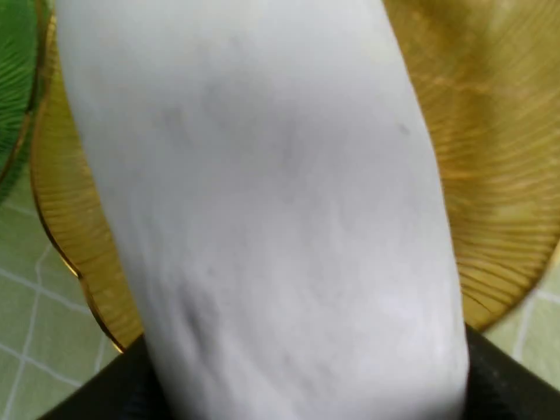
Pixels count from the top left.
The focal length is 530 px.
I'd like the distance from the camera to the point at <10, 251>. Measure in millimeters. Format: JSON
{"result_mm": 302}
Let me know the depth of the point at <41, 206>. Measure in millimeters. Format: JSON
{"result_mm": 256}
What is the depth value of the point at <54, 118>? Measure in millimeters. Format: JSON
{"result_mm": 269}
which is nearer, the point at <101, 248> or the point at <20, 215>
Format: JSON
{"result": "point at <101, 248>"}
Please report the distance between the lens and the point at <440, 143>. Measure in millimeters. Format: JSON
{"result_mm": 240}
